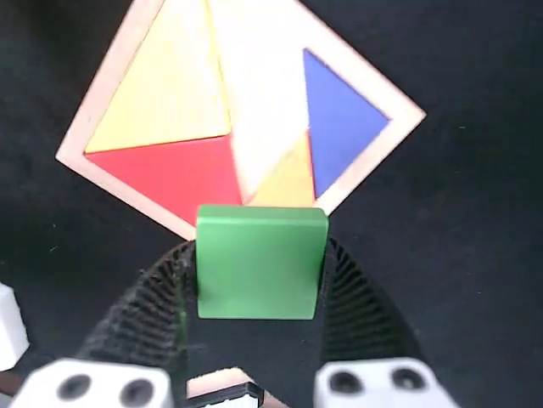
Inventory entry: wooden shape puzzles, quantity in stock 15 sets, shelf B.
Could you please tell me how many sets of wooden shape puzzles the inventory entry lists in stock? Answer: The entry lists 15 sets in stock.
Depth-wise, which is further back, the thick green square @ (259, 263) or the large yellow triangle @ (165, 84)? Answer: large yellow triangle
What's the thick green square @ (259, 263)'s width in centimetres? Answer: 3.9
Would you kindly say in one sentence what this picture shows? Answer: The picture shows a gripper holding a green block near a wooden tray of colourful flat puzzle pieces on a dark surface.
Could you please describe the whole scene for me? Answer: A gripper with dark, ridged fingers holds a green block in front of a wooden puzzle tray on a black surface. The tray holds flat yellow, red and blue pieces, with part of its pale base left uncovered. A white object is partly visible at the left edge, and another partly hidden item sits at the bottom.
